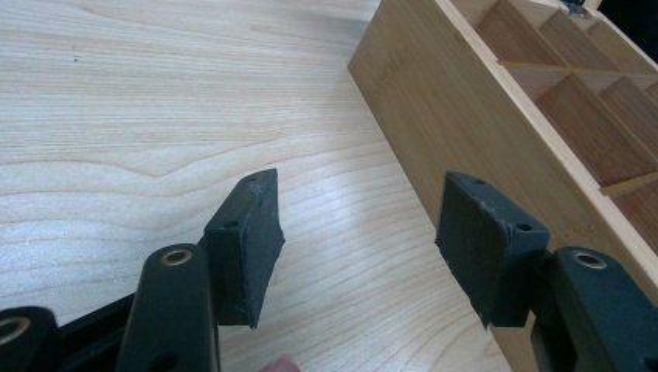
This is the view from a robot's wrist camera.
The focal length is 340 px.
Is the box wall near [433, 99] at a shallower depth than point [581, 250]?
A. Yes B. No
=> B
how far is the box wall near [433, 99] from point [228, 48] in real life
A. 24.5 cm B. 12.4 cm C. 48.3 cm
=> B
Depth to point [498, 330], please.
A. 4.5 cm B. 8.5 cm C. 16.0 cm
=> C
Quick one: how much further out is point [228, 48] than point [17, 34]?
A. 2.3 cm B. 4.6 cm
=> B
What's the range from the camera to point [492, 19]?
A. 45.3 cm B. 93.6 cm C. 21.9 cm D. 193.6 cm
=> C
